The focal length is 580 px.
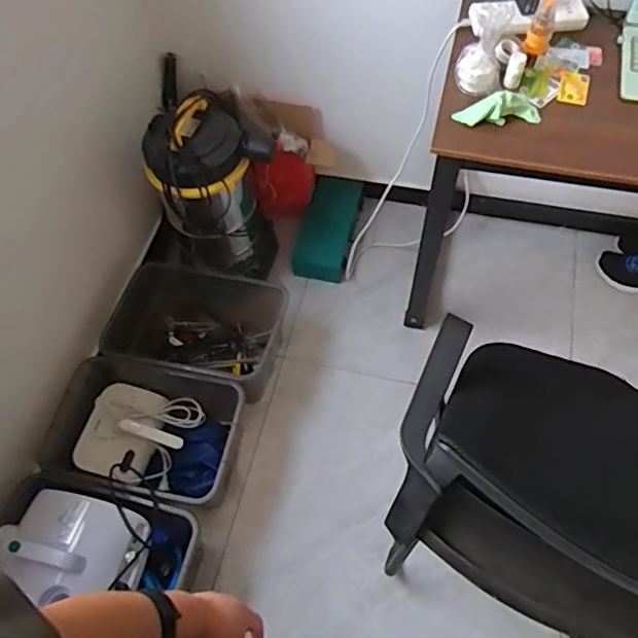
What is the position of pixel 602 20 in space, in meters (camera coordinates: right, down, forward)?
(0.602, -0.634, 1.233)

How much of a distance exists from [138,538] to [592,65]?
133.6cm

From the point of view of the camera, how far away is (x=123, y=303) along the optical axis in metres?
1.587

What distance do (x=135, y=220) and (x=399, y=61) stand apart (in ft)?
3.069

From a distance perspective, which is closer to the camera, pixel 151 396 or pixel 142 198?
pixel 151 396

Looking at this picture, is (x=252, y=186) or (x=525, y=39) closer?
(x=525, y=39)

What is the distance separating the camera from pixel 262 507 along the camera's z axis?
4.841 feet

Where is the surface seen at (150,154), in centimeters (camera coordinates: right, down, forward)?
(-38.0, -37.1, 131.3)

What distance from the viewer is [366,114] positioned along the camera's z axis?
5.892ft

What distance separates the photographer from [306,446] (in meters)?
1.517

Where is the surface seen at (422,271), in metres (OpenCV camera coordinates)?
(0.258, -0.119, 1.450)

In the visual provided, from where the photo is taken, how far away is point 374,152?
1.820 metres

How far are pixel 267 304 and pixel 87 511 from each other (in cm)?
76.2

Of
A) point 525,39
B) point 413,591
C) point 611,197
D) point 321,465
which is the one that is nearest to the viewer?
point 525,39

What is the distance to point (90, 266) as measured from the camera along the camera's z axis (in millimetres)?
1757

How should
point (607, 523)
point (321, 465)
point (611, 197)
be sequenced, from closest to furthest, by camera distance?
point (607, 523), point (321, 465), point (611, 197)

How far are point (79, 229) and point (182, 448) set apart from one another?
0.697 metres

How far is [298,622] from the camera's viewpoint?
132.6cm

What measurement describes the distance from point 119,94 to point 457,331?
3.515 ft

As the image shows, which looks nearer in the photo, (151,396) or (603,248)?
(151,396)

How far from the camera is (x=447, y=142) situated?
110.9cm

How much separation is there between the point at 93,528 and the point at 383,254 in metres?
1.092

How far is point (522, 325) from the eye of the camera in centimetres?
168.1
